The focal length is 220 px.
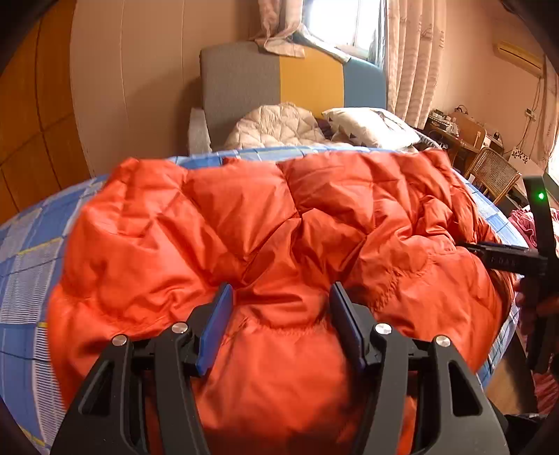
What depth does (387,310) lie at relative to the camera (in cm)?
9.3

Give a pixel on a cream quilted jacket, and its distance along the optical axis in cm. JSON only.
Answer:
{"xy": [276, 128], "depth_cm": 78.7}

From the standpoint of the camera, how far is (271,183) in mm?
139

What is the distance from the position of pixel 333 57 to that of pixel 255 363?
130.4cm

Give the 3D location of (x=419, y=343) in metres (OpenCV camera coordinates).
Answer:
(0.056, 0.043, 0.067)

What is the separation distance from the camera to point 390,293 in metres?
0.096

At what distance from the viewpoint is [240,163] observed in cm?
15.5

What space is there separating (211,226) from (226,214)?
12 mm

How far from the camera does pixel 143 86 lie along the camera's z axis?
0.849 metres

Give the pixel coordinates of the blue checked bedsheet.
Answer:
(28, 245)

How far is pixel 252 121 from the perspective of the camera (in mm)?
747

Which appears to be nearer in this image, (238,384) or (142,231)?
(238,384)

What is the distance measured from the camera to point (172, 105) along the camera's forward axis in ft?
3.255

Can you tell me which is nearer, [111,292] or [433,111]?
[111,292]

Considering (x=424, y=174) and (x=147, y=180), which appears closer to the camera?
(x=147, y=180)

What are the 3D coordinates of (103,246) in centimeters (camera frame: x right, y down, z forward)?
(-9.7, 0.6, 9.0)

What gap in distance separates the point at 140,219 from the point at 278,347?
0.347 ft

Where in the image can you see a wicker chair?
[493, 175]

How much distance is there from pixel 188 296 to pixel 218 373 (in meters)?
0.046

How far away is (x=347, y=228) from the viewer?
116 millimetres
